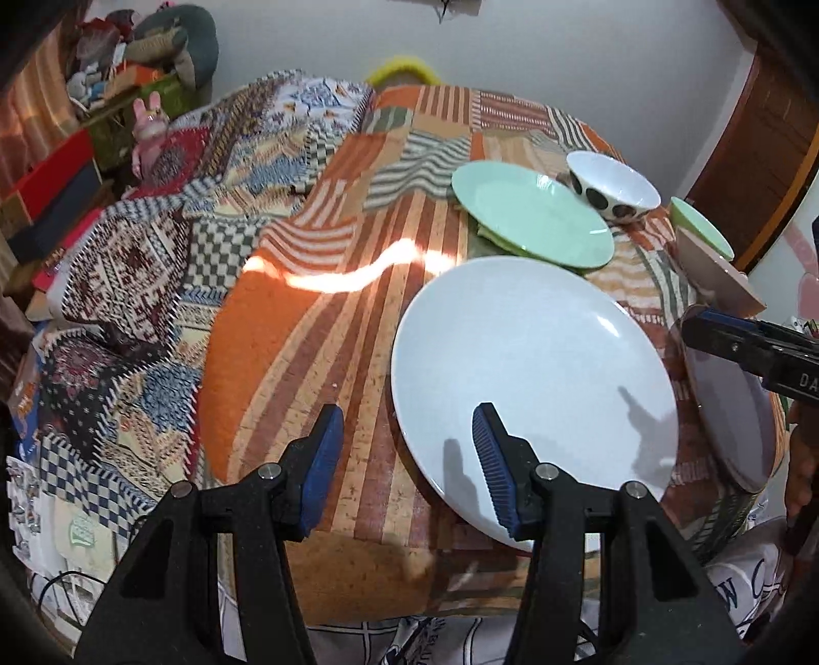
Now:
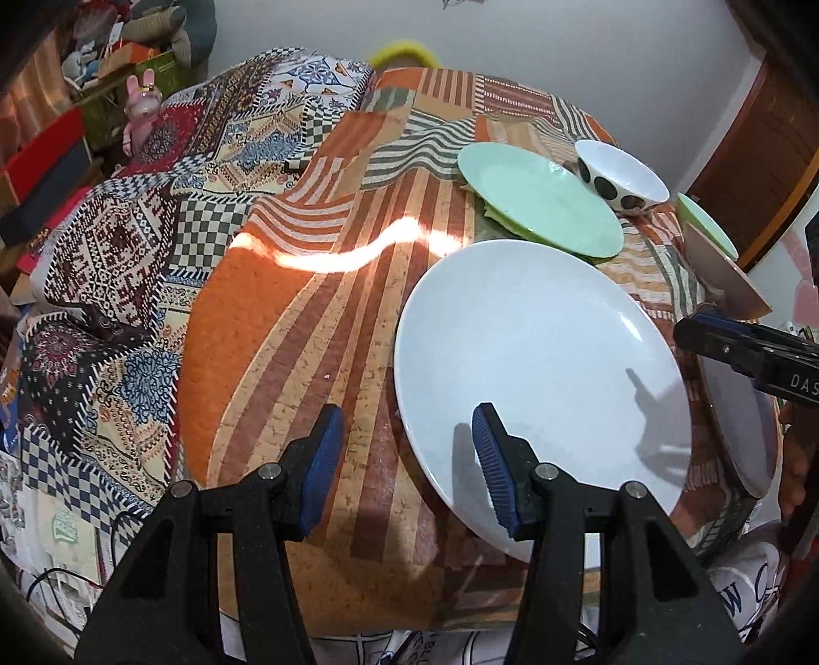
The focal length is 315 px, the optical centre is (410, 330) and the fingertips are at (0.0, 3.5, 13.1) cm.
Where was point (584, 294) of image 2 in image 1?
[576, 302]
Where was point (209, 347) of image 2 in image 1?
[228, 361]
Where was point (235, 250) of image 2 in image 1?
[249, 274]
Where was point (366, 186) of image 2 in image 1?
[368, 208]
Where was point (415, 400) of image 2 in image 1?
[411, 404]
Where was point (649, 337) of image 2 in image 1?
[637, 343]
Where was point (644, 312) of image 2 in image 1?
[632, 319]
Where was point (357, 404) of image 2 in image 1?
[360, 408]
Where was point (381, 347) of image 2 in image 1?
[380, 358]
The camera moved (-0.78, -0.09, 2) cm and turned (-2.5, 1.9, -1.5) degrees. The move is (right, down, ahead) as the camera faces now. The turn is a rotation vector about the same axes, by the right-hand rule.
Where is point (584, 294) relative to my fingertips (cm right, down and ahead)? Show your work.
Same point in image 1: (576, 302)
Lens distortion: too large to triangulate
Estimated depth ≈ 18.9 cm
Right of the camera ≈ 11.8 cm
Down from the camera ≈ -2.5 cm
From the fingertips = (right, down, depth) - fingertips = (11.8, -2.5, 18.9) - (0.0, 3.5, 13.1) = (11.8, -6.0, 5.8) cm
Between the fingers? no
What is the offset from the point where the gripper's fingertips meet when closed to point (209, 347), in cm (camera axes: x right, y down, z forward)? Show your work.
Same point in image 1: (228, 361)
Lens distortion: too large to triangulate
Estimated depth ≈ 14.5 cm
Right of the camera ≈ -10.8 cm
Down from the camera ≈ 0.9 cm
From the fingertips = (right, down, depth) - fingertips = (-10.8, 0.9, 14.5) - (0.0, 3.5, 13.1) = (-10.8, -2.6, 1.4) cm
Between the fingers? no
